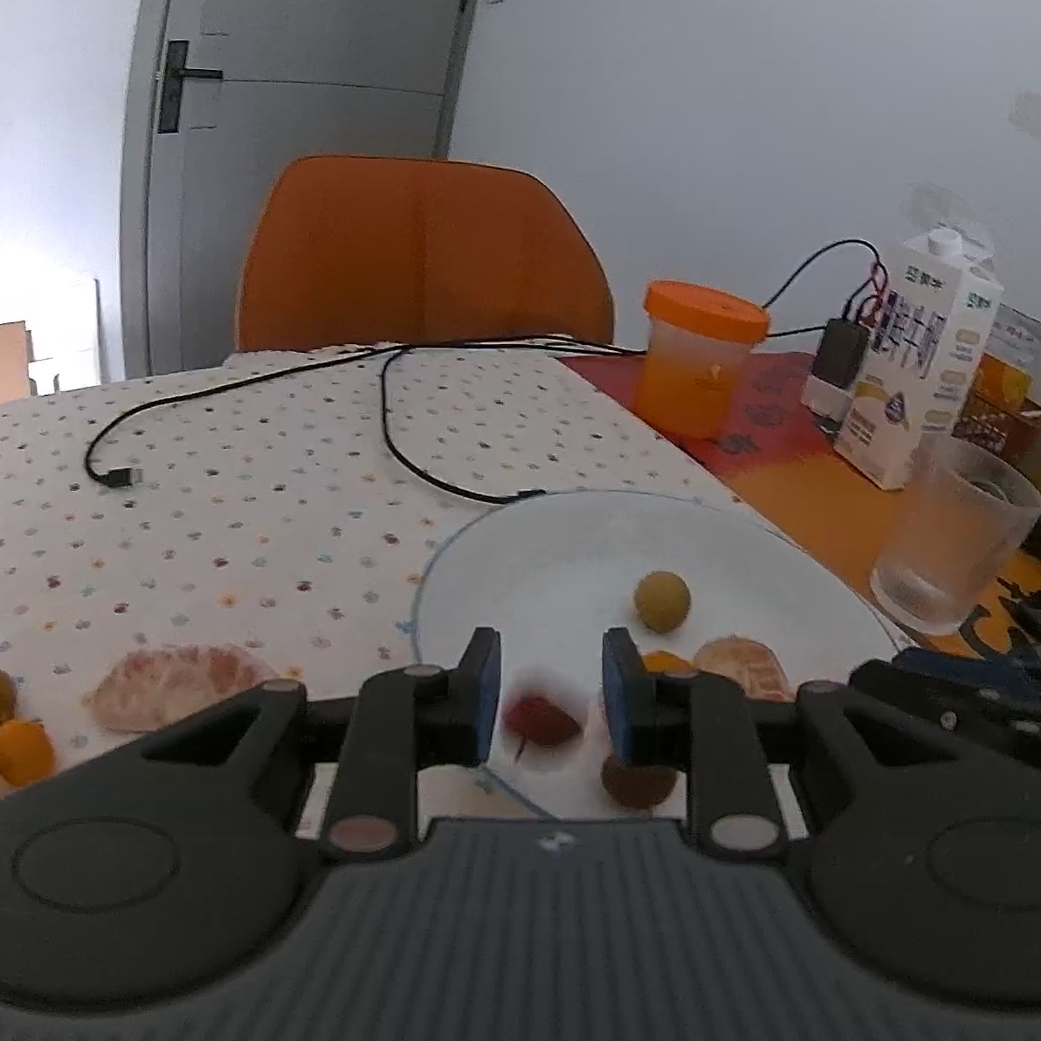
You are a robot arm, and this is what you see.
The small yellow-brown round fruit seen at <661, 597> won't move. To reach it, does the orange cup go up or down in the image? down
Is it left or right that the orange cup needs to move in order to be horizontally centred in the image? left
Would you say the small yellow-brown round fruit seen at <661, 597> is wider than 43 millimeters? no
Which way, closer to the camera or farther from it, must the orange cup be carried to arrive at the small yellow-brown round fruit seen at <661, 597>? closer
